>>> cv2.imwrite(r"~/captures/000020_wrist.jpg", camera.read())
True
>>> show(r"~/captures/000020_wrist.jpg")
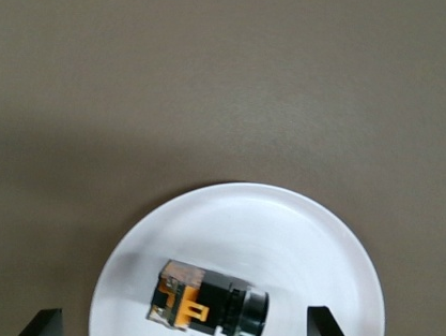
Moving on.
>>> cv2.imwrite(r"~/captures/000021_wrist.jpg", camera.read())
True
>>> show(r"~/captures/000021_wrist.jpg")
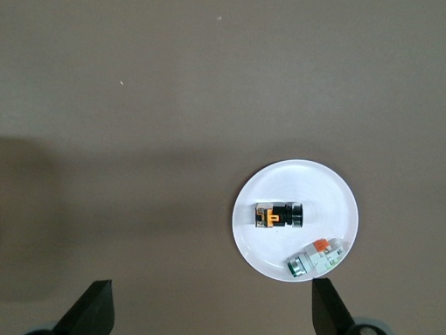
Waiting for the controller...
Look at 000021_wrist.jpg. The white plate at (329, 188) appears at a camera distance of 493 mm.
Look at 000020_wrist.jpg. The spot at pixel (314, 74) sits 268 mm from the camera.
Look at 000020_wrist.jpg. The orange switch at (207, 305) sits 236 mm from the camera.
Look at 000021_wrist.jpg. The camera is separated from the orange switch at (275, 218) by 471 mm.
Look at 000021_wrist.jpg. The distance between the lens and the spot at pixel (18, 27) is 486 mm.
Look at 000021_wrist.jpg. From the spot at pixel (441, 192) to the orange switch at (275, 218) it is 256 mm.
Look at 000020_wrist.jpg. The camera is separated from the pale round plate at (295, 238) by 269 mm.
